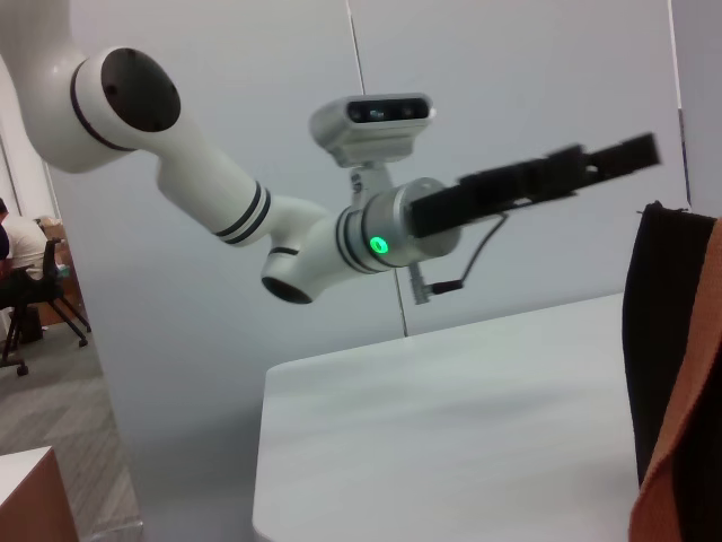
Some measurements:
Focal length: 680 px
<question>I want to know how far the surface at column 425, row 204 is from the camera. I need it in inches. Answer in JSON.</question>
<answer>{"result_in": 18.8}</answer>
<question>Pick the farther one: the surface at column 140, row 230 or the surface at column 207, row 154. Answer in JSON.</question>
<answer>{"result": "surface at column 140, row 230"}</answer>
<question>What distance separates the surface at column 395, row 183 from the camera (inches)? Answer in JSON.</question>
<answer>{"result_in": 34.8}</answer>
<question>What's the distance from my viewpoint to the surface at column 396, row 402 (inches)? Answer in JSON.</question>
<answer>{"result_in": 26.4}</answer>
